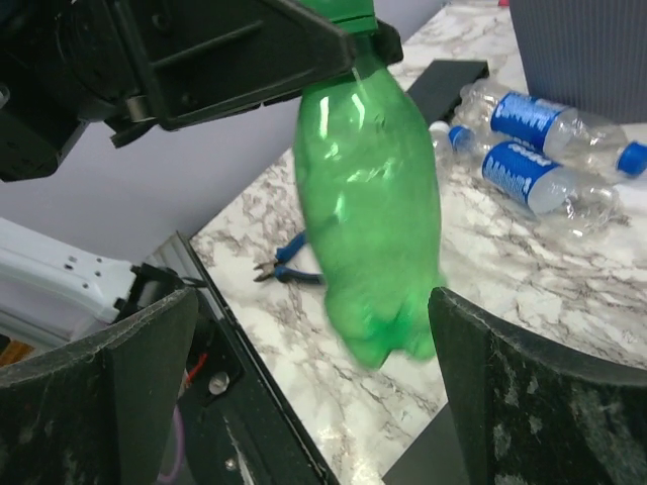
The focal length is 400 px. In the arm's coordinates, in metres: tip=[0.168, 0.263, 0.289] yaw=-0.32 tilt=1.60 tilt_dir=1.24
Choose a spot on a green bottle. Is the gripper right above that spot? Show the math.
Green bottle: at (365, 167)
Spot straight below the gripper: (359, 348)
Offset right in the picture ~ 0.033 m
Offset up in the picture ~ 0.037 m
Picture right, in the arm's axes = (cos(yaw), sin(yaw)) = (cos(-0.32), sin(-0.32)) = (0.949, -0.315)
Picture up, in the arm's axes = (-sin(yaw), cos(yaw)) = (0.315, 0.949)
Move = offset right * picture right + offset up * picture up = 0.033 * (0.949, -0.315) + 0.037 * (0.315, 0.949) = (0.043, 0.025) m
New position = tip + move = (0.168, 0.263) + (0.043, 0.025) = (0.211, 0.288) m
Length of the move = sqrt(0.043**2 + 0.025**2) = 0.050 m
Lined up (within 0.02 m)? 0.050 >= 0.02, so no
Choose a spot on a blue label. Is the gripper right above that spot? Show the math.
Blue label: at (524, 116)
Spot straight below the gripper: (359, 348)
Offset right in the picture ~ 0.159 m
Offset up in the picture ~ 0.332 m
Picture right, in the arm's axes = (cos(yaw), sin(yaw)) = (cos(-0.32), sin(-0.32)) = (0.949, -0.315)
Picture up, in the arm's axes = (-sin(yaw), cos(yaw)) = (0.315, 0.949)
Move = offset right * picture right + offset up * picture up = 0.159 * (0.949, -0.315) + 0.332 * (0.315, 0.949) = (0.255, 0.265) m
New position = tip + move = (0.168, 0.263) + (0.255, 0.265) = (0.423, 0.528) m
Length of the move = sqrt(0.255**2 + 0.265**2) = 0.368 m
Lined up (within 0.02 m)? 0.368 >= 0.02, so no
